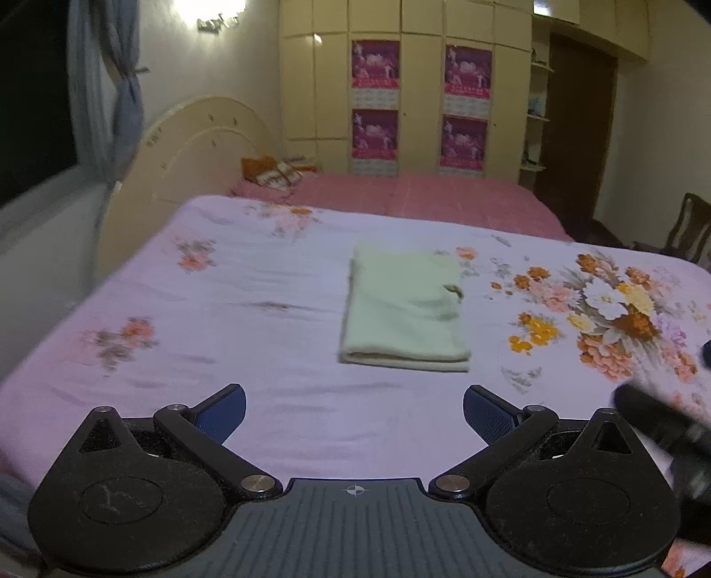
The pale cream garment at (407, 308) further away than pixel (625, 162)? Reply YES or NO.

NO.

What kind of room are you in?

A bedroom

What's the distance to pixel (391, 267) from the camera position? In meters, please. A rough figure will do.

0.6

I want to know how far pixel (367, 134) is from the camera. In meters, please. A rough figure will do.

2.5

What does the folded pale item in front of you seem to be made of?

It seems to be made of soft fabric.

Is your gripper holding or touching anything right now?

No, the gripper's jaws are open and empty.

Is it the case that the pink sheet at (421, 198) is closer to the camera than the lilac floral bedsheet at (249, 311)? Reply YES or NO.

NO.

